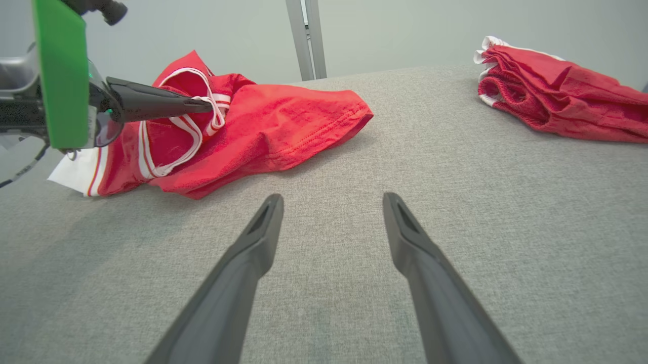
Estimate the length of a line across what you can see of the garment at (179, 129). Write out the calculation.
Real size: about 27.8 cm
Edges: (51, 173), (304, 88)
Size in the image = sqrt((304 - 51)^2 + (173 - 88)^2) = 267 px
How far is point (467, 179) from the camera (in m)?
0.207
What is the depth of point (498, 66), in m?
0.281
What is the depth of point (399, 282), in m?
0.160
